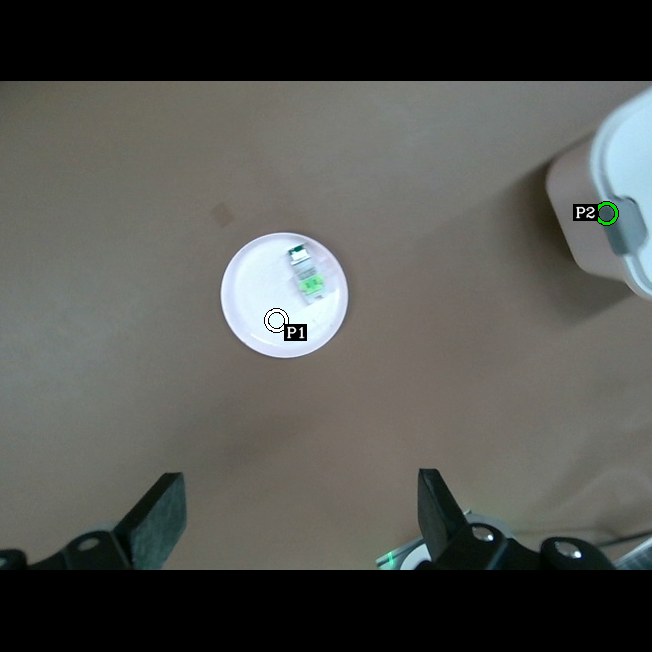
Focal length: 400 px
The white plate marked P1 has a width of 19 cm.
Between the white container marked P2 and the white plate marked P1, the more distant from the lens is the white plate.
